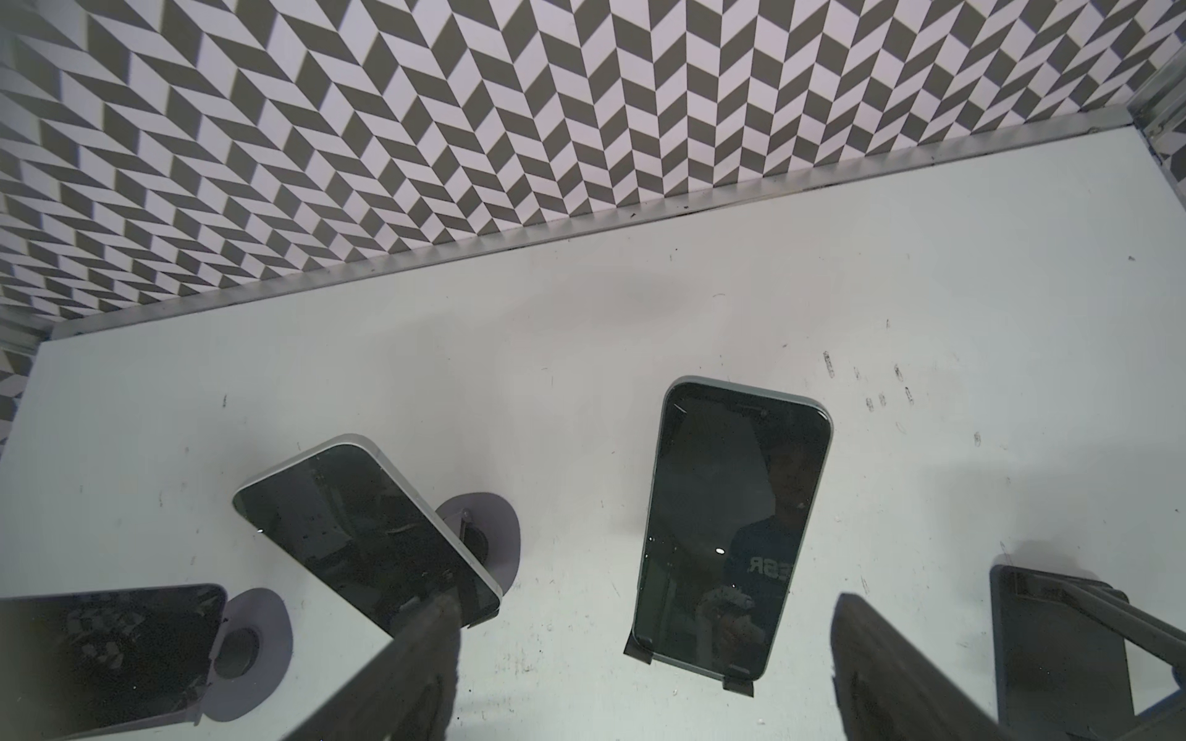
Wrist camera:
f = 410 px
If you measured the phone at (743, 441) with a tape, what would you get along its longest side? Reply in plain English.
My estimate is 5.8 inches.
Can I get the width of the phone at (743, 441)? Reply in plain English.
It's about 2.7 inches across.
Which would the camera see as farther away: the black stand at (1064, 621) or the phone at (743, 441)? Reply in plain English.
The black stand, it's more distant.
